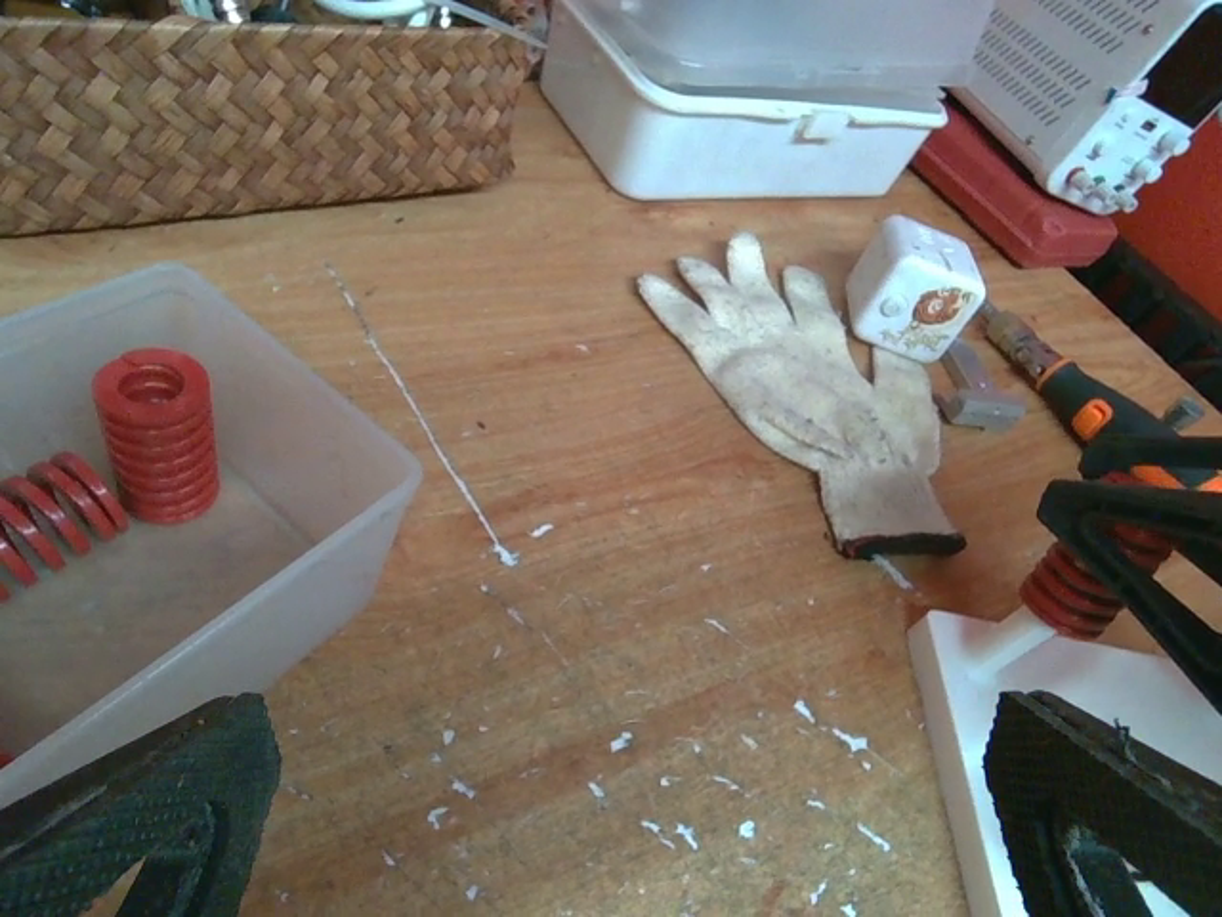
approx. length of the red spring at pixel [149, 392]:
56 millimetres.
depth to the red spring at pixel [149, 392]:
218 millimetres.
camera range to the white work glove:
394 millimetres.
